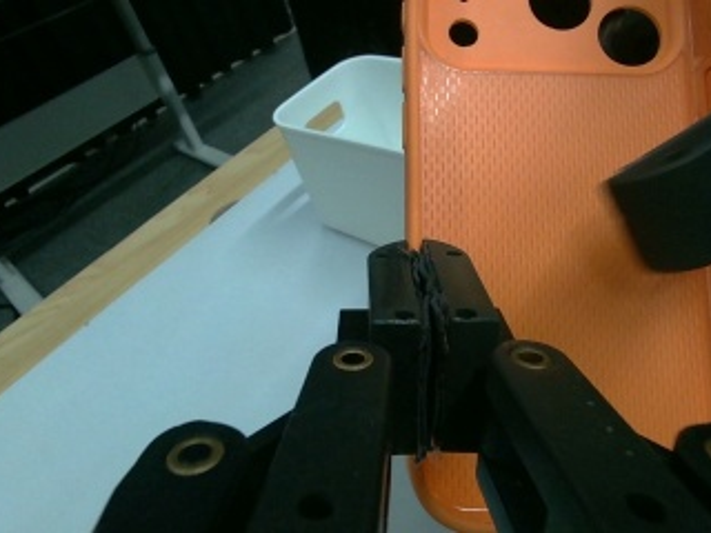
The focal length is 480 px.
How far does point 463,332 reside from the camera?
0.237ft

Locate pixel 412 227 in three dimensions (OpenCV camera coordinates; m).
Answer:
(0.011, -0.008, 0.096)

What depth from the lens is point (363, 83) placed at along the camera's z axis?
0.359 metres

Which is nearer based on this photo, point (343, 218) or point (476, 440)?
point (476, 440)

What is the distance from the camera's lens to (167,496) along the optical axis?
2.04 inches

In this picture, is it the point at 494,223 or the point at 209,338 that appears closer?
the point at 494,223

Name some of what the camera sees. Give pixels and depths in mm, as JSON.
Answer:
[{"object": "case", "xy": [565, 223], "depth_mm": 101}]

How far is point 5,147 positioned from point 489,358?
1.767 metres

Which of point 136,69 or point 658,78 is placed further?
point 136,69

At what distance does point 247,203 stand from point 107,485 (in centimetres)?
23.8

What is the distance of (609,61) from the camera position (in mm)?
108

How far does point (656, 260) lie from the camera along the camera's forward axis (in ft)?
0.298

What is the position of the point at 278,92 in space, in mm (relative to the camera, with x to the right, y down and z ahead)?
(-336, -768, 2133)

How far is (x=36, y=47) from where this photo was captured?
1600mm

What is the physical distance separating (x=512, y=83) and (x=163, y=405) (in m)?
0.270

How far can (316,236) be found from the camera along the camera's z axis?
1.214 feet

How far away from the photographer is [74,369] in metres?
0.330

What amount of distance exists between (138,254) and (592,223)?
1.380 ft
